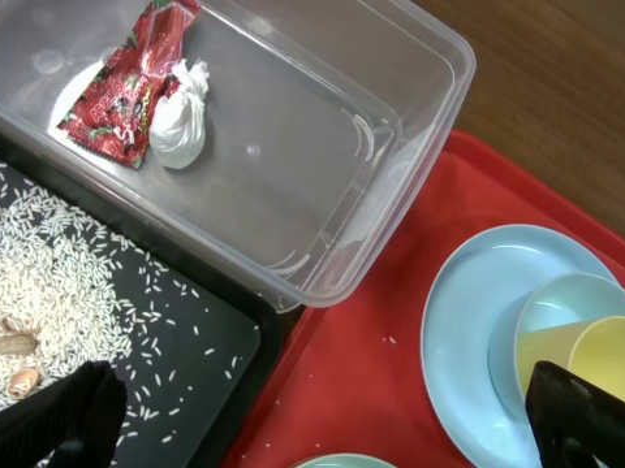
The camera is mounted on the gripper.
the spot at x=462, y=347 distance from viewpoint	12 inches
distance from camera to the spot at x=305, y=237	12 inches
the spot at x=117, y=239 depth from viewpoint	11 inches
